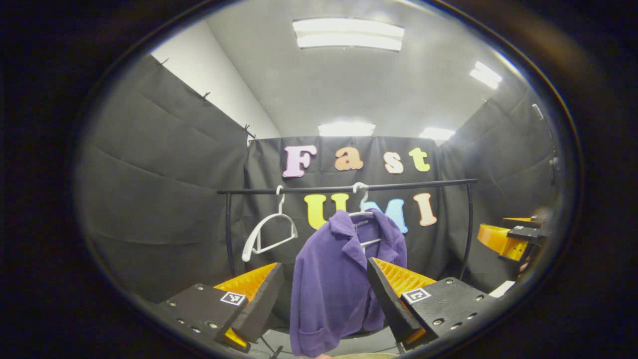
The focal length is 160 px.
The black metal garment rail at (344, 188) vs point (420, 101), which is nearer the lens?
the black metal garment rail at (344, 188)

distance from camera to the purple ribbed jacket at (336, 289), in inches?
11.5in

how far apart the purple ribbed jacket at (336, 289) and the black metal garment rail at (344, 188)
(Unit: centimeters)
31.9cm

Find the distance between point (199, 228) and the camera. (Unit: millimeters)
743mm

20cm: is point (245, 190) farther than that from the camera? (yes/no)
yes

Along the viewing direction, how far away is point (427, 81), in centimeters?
150.0cm

